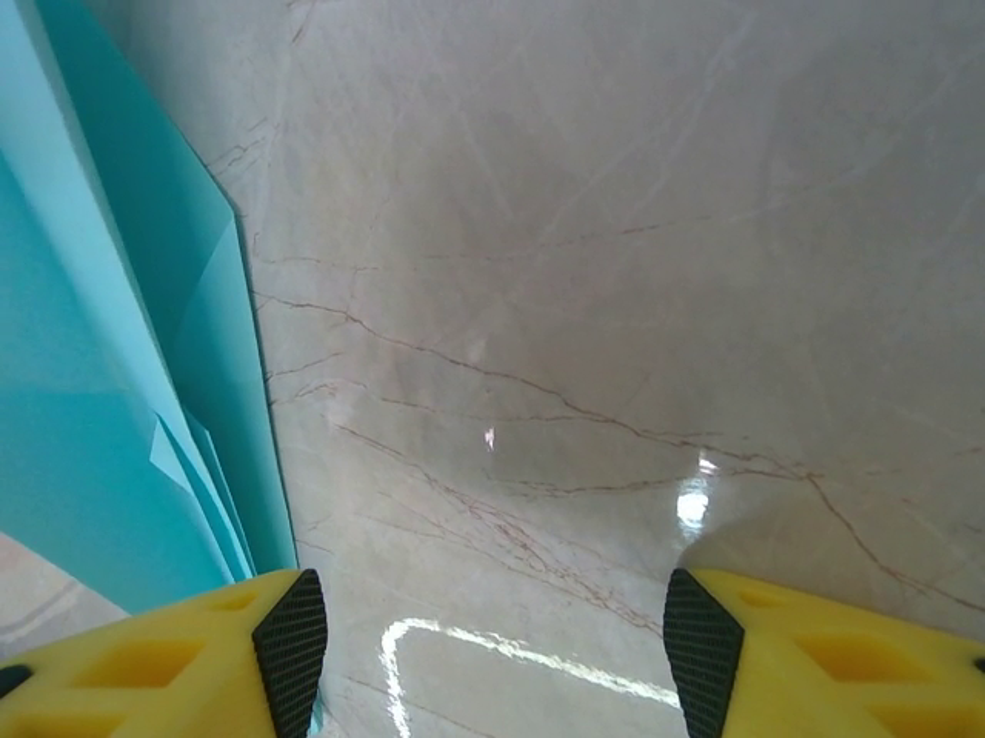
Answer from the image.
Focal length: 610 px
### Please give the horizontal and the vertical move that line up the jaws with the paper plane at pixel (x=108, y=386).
left by 85 mm / up by 11 mm

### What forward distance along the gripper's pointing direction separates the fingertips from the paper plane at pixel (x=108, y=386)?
49 mm

